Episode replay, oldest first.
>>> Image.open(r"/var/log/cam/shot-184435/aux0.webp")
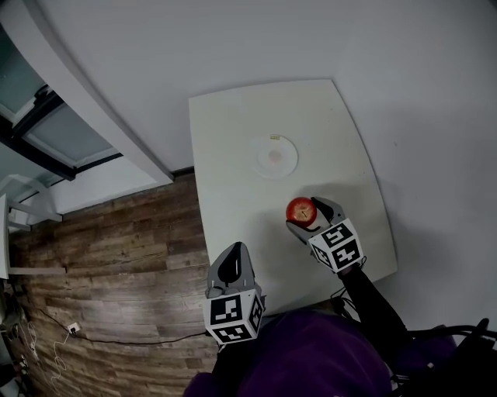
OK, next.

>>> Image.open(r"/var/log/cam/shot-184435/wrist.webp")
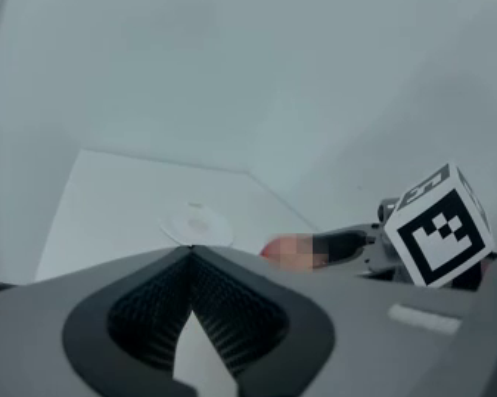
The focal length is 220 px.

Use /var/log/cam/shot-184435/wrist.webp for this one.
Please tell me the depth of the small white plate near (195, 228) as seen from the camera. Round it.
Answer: 16 inches
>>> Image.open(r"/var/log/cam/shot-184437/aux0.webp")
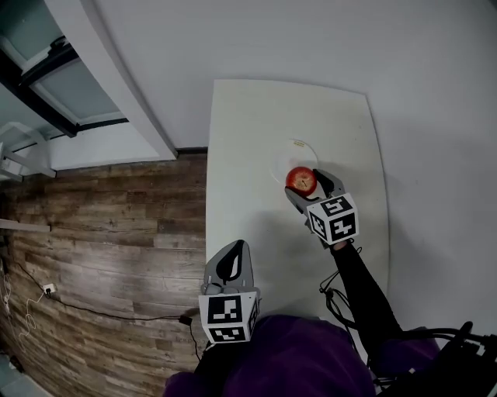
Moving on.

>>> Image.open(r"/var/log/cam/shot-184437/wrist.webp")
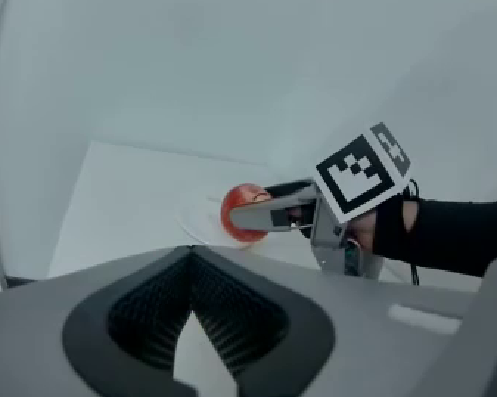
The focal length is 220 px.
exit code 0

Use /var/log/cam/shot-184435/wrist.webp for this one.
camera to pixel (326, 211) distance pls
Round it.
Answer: 24 inches
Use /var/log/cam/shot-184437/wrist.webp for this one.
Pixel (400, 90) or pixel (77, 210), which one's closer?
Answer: pixel (77, 210)
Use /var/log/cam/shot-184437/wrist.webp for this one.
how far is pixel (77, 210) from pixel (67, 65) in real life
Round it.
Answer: 16 inches
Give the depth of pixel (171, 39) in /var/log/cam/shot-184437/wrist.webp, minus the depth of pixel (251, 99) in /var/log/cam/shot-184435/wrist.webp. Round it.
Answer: -10 inches
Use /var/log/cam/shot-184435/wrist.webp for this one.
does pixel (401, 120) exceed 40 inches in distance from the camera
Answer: no
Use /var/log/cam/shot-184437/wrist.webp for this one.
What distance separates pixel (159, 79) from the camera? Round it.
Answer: 20 inches
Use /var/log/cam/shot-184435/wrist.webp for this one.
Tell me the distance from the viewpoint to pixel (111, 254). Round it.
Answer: 11 inches
